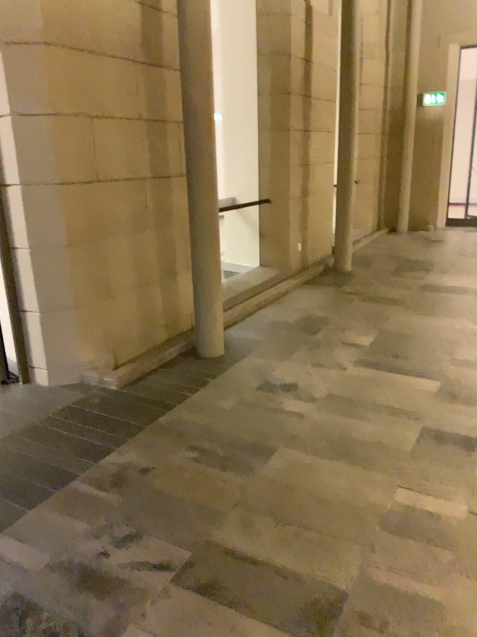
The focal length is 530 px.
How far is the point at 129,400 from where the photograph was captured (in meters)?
3.33

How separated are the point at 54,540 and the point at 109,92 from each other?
275 cm

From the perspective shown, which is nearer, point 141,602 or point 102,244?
point 141,602

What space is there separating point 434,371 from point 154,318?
215 cm

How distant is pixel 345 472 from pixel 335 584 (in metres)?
0.70

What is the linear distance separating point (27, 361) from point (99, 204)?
3.83ft

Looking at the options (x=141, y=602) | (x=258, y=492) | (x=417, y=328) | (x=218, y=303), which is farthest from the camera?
(x=417, y=328)

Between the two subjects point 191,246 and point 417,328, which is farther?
point 417,328

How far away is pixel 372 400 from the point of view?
3.25 meters

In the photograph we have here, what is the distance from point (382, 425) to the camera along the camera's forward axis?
9.70 feet

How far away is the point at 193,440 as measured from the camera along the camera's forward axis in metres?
2.84

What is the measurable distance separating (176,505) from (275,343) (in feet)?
6.85

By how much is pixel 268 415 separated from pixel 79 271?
61.5 inches

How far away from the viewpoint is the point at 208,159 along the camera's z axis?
12.0 feet

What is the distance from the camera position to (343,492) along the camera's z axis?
2.38m

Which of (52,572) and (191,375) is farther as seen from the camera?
(191,375)

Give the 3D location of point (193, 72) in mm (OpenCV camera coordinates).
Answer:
(-287, -1572, 3477)

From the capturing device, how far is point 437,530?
213 centimetres

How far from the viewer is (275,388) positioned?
11.3ft

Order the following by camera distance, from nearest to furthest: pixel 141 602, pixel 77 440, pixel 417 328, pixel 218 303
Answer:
pixel 141 602
pixel 77 440
pixel 218 303
pixel 417 328

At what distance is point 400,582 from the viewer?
1874 mm

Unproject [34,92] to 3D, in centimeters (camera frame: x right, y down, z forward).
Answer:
(-117, -126, 304)

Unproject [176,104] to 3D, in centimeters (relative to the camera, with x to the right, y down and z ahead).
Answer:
(-48, -163, 416)
